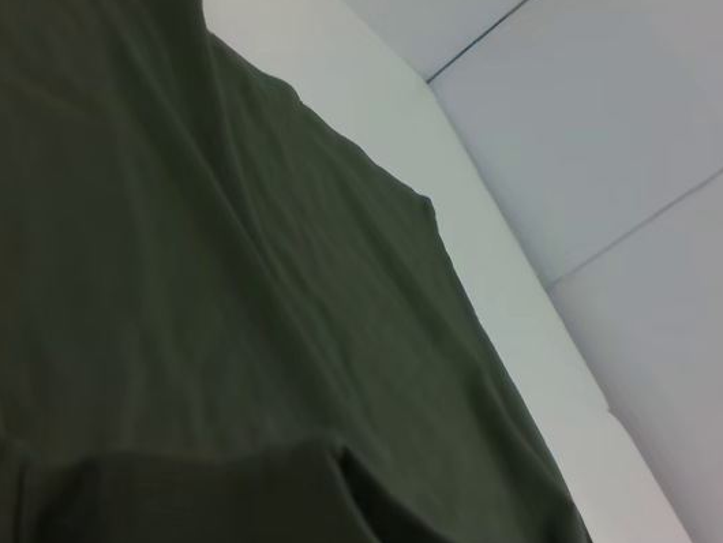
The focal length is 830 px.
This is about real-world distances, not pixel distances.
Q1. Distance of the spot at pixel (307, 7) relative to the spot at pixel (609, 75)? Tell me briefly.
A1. Roughly 42.2 cm.

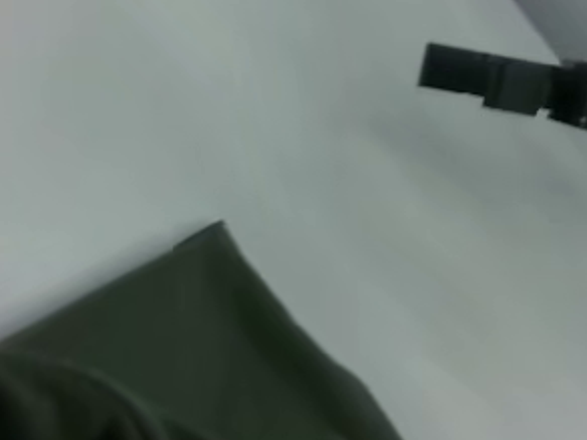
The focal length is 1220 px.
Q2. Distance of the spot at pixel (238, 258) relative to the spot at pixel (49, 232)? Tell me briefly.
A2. Roughly 8.2 cm.

